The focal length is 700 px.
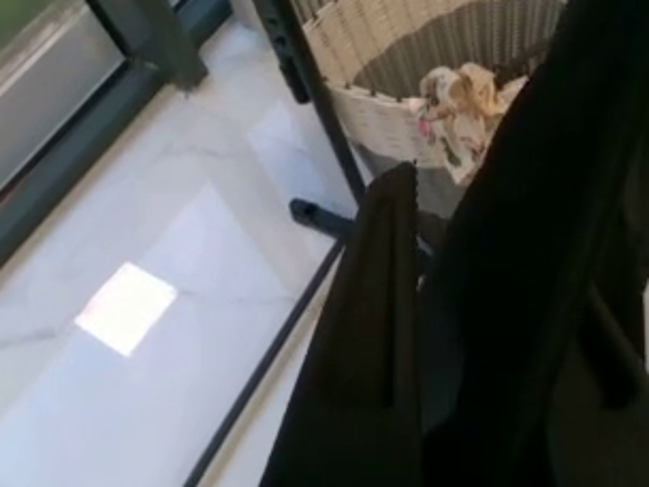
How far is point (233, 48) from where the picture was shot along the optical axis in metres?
1.716

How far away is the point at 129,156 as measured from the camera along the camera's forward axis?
161.8cm

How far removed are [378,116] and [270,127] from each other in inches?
25.42

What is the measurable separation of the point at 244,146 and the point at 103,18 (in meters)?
0.441

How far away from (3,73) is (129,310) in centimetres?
55.3

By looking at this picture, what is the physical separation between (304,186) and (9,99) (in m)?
0.638

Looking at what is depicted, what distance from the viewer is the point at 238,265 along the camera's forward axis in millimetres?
1403

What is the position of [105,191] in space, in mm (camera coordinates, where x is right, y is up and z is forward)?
(-480, 116, 1584)

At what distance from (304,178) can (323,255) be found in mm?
197

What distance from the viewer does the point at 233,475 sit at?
1.204 metres

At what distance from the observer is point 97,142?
5.282 ft

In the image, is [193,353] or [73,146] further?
[73,146]

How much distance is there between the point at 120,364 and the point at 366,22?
77.4cm

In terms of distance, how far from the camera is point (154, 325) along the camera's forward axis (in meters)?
1.383

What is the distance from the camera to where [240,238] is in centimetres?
143.4

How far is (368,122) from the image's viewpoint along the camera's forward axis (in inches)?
38.93

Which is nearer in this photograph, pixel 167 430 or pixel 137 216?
pixel 167 430

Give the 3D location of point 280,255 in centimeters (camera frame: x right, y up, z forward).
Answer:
(-8.4, -2.4, 139.0)

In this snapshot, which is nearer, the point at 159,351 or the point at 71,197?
the point at 159,351

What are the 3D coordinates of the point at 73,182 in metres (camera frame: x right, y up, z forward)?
(-0.553, 0.136, 1.596)

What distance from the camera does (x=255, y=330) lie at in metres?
1.323
